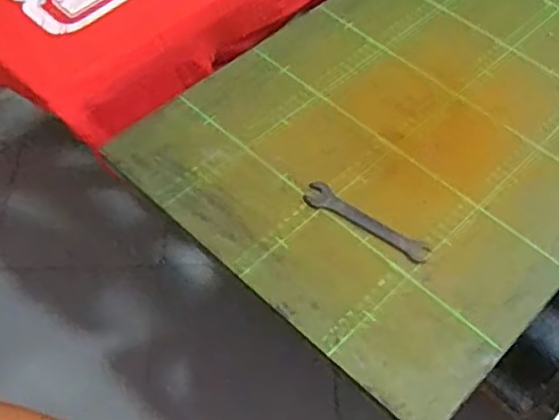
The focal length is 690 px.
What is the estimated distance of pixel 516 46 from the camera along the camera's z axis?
0.75m

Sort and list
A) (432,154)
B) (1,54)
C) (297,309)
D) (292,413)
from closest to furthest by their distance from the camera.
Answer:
(297,309)
(432,154)
(1,54)
(292,413)

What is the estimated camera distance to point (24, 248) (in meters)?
1.79

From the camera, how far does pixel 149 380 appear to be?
5.723ft

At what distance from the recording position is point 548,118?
0.68m

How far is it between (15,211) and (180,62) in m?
1.11

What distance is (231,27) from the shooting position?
2.707 ft

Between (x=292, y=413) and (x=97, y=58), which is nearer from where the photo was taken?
(x=97, y=58)

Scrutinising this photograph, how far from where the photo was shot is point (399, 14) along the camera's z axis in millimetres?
773

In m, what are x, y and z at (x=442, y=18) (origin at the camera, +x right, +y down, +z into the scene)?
(0.185, -0.217, 0.768)

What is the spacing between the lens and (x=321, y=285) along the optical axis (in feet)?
1.94

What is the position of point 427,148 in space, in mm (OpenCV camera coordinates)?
(145, -60, 669)

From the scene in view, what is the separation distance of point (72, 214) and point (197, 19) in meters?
1.10

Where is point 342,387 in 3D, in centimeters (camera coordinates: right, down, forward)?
(14.8, 41.6, 162.8)

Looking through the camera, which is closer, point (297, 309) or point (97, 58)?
point (297, 309)

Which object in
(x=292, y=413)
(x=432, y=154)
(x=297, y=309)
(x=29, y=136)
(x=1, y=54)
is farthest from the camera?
(x=29, y=136)

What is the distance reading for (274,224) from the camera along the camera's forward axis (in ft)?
2.05

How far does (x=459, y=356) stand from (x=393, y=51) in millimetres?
355

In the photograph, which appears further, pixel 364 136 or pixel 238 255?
pixel 364 136

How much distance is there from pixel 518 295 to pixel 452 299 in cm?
5.6

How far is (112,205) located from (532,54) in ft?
4.14

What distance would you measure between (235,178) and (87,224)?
4.017 feet

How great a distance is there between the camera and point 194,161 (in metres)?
0.66
